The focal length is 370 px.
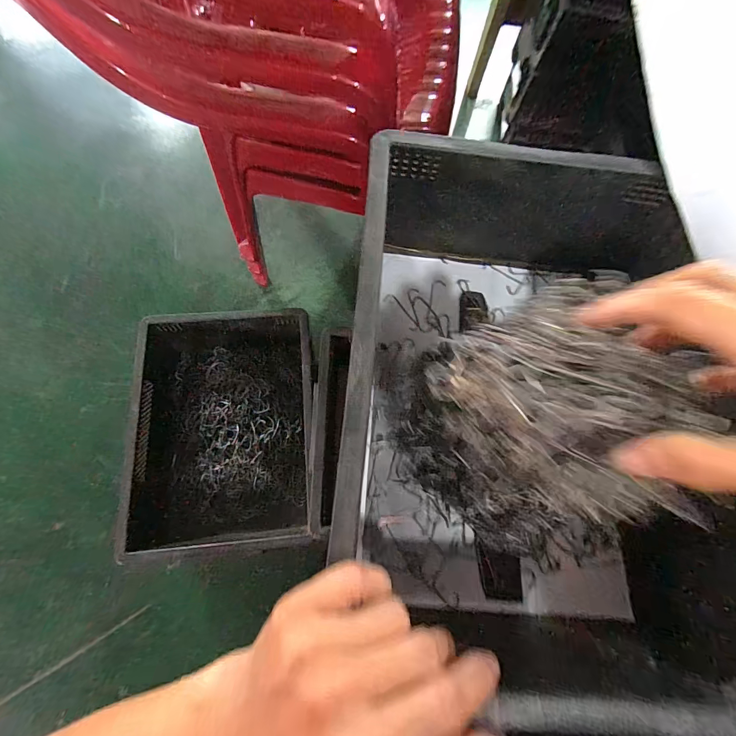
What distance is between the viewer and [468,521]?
292 mm

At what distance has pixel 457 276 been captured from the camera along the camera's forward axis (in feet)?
1.177

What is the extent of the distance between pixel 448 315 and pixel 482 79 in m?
1.016

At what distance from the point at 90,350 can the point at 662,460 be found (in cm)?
102.1

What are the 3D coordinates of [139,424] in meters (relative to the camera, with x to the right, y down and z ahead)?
(-0.315, 0.078, 0.513)

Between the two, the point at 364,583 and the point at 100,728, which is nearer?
the point at 364,583

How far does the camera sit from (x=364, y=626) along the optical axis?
155 millimetres

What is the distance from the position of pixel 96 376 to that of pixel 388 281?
80.6cm

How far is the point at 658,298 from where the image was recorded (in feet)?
0.504

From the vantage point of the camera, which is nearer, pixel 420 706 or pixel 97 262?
pixel 420 706

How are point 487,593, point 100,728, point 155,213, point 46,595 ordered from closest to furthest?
point 100,728, point 487,593, point 46,595, point 155,213

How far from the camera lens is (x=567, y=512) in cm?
29.7

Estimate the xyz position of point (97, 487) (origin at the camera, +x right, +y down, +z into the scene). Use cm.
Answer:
(-50.3, 22.3, 69.2)

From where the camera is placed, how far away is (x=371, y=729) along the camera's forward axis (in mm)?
133

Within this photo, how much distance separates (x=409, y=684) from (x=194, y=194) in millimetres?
1105

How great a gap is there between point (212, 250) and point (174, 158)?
34.9 cm

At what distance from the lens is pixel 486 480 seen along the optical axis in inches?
11.89

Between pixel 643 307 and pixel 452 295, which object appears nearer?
pixel 643 307

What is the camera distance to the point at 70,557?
676 mm

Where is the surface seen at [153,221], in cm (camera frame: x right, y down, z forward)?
(-52.3, -35.8, 90.8)

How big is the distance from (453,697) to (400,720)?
2.2 cm

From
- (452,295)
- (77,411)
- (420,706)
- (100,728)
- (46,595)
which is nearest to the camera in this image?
(420,706)

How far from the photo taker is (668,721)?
0.689 ft
